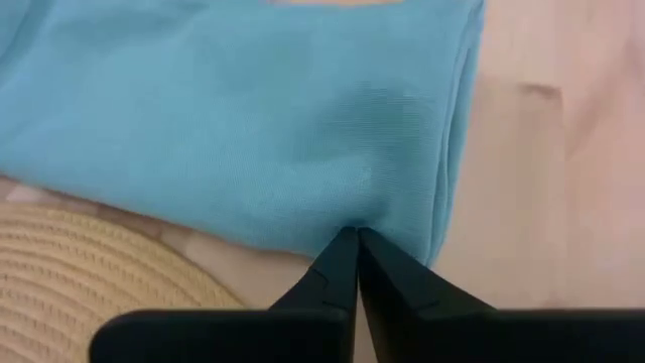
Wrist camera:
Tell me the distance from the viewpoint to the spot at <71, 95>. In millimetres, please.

145 millimeters

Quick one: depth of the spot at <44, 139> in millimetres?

137 millimeters

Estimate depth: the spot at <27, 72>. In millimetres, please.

152 millimeters

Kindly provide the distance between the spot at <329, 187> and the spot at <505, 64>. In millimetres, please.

104 millimeters

